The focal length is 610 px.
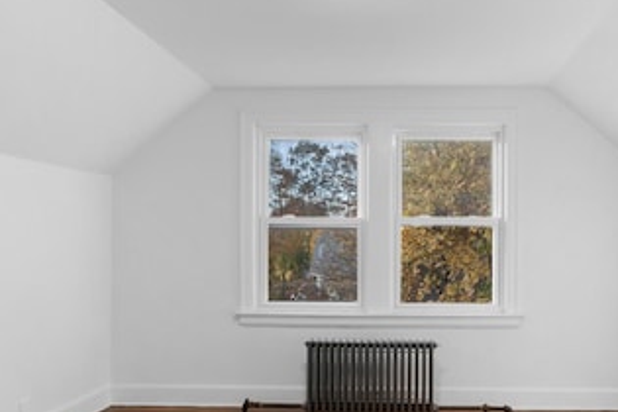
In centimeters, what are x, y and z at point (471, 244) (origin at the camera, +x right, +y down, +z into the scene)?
(126, 29, 458)

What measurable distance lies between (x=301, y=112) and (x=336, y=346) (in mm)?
1766

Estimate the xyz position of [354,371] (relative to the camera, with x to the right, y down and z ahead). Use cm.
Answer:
(34, 120, 436)

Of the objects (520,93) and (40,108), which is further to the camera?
(520,93)

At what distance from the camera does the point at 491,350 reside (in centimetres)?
437

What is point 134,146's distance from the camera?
485 centimetres

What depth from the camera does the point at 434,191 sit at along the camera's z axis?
15.3ft

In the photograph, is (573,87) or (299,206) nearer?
(573,87)

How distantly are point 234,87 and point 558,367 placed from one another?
3226 millimetres

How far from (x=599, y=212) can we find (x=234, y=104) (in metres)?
2.87

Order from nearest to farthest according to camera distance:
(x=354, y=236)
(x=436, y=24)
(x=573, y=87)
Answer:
(x=436, y=24) < (x=573, y=87) < (x=354, y=236)

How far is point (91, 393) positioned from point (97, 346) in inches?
13.1

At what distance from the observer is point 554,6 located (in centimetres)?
296

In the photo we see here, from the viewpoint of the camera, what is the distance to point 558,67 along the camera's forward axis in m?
3.93

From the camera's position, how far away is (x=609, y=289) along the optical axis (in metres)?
4.23

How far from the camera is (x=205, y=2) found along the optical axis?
127 inches

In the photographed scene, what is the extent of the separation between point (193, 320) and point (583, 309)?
2942 millimetres

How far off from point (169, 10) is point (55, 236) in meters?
1.76

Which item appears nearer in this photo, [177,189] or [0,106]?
[0,106]

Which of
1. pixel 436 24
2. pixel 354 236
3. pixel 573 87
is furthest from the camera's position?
pixel 354 236

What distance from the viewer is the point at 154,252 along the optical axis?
4889 mm

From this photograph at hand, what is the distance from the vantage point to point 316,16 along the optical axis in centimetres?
329

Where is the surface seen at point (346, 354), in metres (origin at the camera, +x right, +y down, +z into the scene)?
(0.29, 1.08, 4.40)
